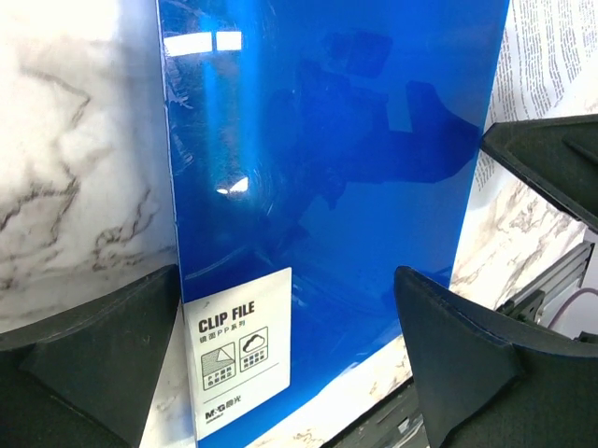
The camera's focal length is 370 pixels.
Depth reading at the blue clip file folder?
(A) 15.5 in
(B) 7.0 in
(B)
